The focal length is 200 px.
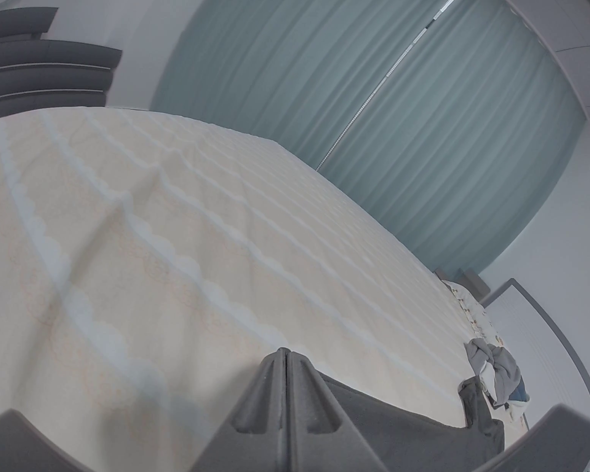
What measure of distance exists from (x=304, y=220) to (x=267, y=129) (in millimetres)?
1425

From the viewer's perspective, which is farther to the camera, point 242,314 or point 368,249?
point 368,249

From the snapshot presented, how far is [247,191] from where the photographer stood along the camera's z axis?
322mm

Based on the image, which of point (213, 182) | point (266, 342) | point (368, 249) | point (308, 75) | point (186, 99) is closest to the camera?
point (266, 342)

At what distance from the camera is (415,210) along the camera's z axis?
1424 mm

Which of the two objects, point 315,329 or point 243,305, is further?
point 315,329

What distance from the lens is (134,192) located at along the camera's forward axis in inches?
6.27

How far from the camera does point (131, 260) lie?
0.113 m

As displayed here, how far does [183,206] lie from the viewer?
0.635 ft

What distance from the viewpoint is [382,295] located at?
33.0 cm

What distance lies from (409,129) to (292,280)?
61.34 inches

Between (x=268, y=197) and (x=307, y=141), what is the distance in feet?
4.228

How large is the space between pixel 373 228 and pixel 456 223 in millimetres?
1150

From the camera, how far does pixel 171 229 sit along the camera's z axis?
0.525 ft

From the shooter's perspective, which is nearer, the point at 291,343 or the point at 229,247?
the point at 291,343

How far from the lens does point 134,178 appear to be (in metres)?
0.176

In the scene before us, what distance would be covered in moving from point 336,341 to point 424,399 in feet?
0.546

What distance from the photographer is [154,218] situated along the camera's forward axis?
156mm

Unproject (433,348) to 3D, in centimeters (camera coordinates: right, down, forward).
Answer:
(27.6, 21.2, 30.3)

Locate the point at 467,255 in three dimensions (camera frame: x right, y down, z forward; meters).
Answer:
(1.564, 0.143, 1.451)

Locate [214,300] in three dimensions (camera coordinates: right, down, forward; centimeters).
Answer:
(-6.0, 4.8, 13.5)

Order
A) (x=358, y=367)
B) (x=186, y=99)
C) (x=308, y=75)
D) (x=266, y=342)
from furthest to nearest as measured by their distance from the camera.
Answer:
(x=186, y=99) > (x=308, y=75) > (x=358, y=367) > (x=266, y=342)

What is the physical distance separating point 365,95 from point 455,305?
1.473 metres
